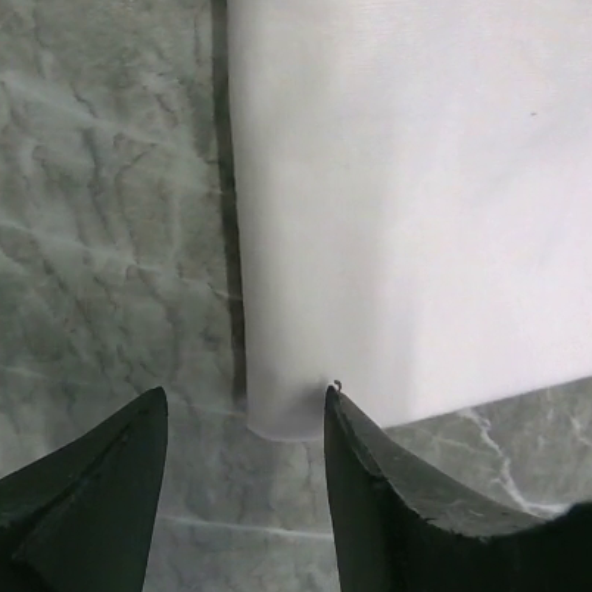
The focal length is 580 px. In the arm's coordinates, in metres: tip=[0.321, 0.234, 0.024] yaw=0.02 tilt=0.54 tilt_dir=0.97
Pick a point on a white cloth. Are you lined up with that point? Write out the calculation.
White cloth: at (479, 165)
Going straight down, the gripper lands at: (225, 374)
Error right in the image ≈ 0.068 m
Error up in the image ≈ 0.056 m
Image right, in the arm's axes = (cos(yaw), sin(yaw)) = (cos(0.02), sin(0.02)) = (1.000, 0.020)
Image up, in the arm's axes = (-sin(yaw), cos(yaw)) = (-0.020, 1.000)
Move = error right × image right + error up × image up = 0.068 × (1.000, 0.020) + 0.056 × (-0.020, 1.000) = (0.067, 0.057) m
Target = tip + move = (0.321, 0.234) + (0.067, 0.057) = (0.388, 0.291) m
Distance to move = √(0.067² + 0.057²) = 0.088 m
Lined up (within 0.02 m)? 0.088 ≥ 0.02, so no
